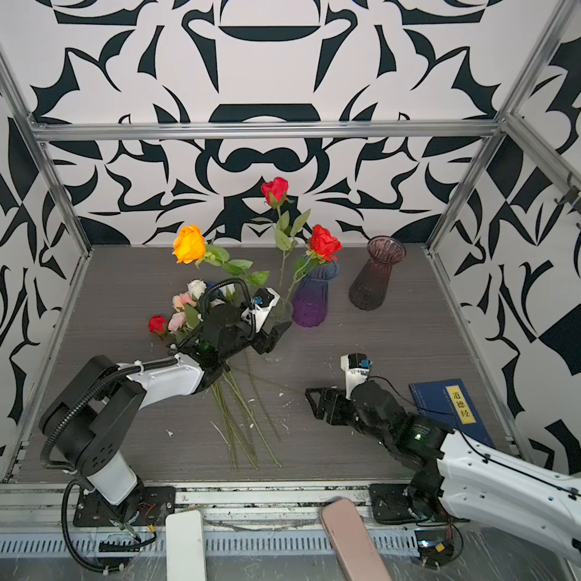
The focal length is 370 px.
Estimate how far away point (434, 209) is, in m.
1.19
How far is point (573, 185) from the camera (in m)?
0.72
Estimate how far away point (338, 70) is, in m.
0.86
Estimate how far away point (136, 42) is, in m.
0.82
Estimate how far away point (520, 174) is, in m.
0.90
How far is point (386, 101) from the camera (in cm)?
92.5
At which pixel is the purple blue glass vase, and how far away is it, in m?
(309, 301), 1.072 m
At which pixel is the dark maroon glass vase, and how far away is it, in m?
(369, 288), 1.017 m
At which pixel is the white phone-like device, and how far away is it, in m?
(185, 548), 0.663 m
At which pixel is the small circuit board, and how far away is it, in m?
(432, 545), 0.719 m
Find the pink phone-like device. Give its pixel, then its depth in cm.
(342, 521), 71.7 cm
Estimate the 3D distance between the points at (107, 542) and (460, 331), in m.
1.05
